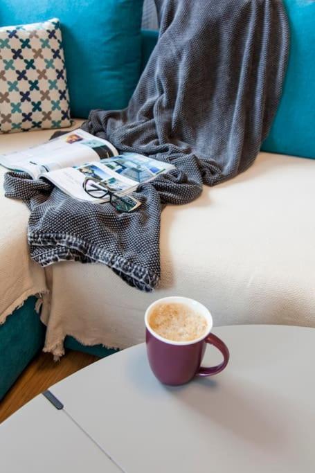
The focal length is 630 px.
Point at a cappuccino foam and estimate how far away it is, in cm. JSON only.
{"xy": [177, 322], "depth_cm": 83.4}
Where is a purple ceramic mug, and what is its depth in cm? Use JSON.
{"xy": [181, 352], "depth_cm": 80.6}
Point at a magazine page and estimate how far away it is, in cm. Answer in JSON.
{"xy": [108, 175], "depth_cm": 129.7}
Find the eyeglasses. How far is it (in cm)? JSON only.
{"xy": [113, 196], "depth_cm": 121.7}
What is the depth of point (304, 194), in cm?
130.2
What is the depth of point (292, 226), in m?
1.175
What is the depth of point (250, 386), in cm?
84.3
